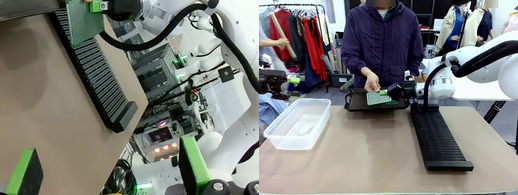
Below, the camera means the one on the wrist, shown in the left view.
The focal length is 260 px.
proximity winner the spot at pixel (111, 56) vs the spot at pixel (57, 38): spot at pixel (57, 38)
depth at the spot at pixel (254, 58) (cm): 59
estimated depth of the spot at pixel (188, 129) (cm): 286
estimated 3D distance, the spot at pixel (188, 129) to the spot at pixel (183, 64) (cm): 74
